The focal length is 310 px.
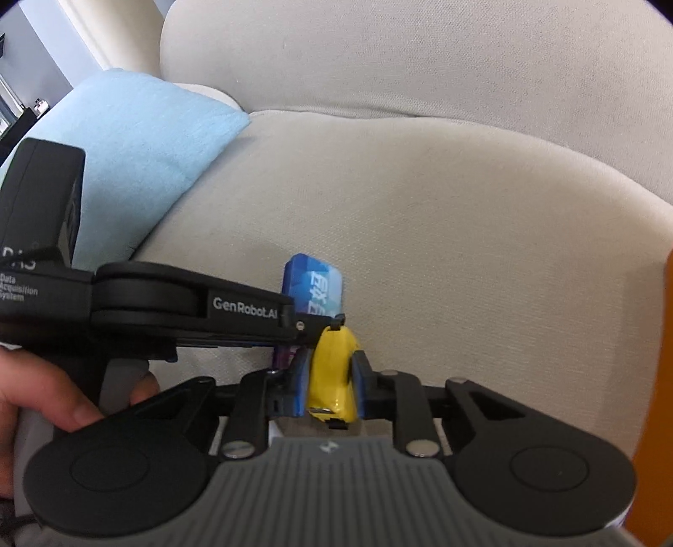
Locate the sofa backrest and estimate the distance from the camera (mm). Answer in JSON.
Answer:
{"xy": [421, 55], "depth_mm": 272}

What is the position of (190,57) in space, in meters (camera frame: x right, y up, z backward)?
(-0.283, 0.434, -0.422)

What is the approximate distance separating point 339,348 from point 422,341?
0.084 metres

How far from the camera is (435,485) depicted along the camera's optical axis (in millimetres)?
45

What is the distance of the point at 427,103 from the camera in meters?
0.310

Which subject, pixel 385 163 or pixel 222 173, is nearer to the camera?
pixel 385 163

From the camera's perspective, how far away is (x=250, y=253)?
27.4 cm

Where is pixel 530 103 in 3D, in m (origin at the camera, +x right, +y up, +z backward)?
(0.200, 0.194, -0.242)

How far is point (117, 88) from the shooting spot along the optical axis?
27.9 centimetres

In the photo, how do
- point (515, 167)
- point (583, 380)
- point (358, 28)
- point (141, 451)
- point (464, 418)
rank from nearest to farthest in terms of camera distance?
point (141, 451) → point (464, 418) → point (583, 380) → point (515, 167) → point (358, 28)

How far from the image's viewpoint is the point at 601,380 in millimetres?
140

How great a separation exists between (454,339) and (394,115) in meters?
0.288

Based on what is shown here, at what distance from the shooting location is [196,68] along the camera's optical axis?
0.433 m

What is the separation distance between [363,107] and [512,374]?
34.8 cm

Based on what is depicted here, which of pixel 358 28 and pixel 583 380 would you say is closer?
pixel 583 380

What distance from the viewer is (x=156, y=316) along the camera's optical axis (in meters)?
0.077

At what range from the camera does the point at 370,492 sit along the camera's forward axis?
0.045m

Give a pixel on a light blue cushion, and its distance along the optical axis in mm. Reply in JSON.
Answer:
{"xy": [143, 160], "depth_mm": 284}

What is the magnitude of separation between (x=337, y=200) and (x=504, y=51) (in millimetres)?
245
